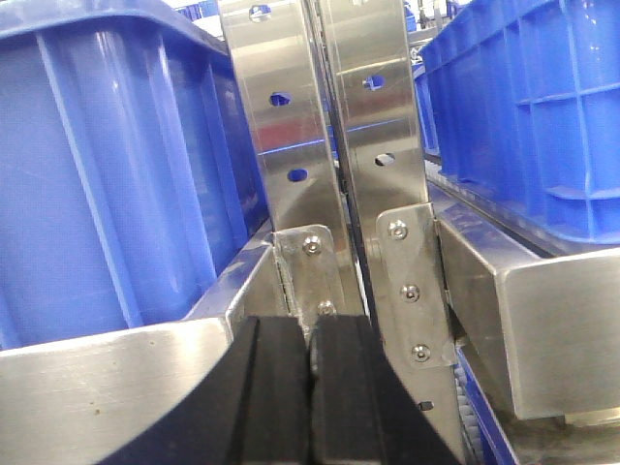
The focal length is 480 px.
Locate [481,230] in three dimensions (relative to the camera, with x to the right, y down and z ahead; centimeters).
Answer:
(10.4, 1.0, 27.0)

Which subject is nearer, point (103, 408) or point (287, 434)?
point (287, 434)

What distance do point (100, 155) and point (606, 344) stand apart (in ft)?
0.808

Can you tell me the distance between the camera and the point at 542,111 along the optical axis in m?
0.305

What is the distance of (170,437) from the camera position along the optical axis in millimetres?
69

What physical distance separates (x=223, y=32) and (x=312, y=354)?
27.5 centimetres

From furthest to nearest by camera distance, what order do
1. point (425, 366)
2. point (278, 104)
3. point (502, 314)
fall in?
point (425, 366) → point (278, 104) → point (502, 314)

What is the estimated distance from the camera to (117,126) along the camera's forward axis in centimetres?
22.8

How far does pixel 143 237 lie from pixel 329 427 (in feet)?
0.626

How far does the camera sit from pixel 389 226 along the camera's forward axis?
32.8 centimetres

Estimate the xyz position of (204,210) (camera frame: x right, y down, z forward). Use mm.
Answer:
(-54, -1, 278)

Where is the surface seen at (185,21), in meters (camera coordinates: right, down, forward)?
(-0.066, -0.111, 0.280)

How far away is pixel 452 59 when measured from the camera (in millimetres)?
470

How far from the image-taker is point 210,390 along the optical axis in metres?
0.082

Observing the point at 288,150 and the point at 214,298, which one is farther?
the point at 288,150

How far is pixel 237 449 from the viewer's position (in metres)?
0.068

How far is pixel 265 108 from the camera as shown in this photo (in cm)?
30.1

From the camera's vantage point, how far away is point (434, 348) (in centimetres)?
35.4

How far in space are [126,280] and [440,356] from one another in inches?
9.24

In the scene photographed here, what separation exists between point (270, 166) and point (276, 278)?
0.256 ft

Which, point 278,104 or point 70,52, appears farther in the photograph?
point 278,104

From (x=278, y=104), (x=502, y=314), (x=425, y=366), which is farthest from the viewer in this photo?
(x=425, y=366)

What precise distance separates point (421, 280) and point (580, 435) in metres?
0.130
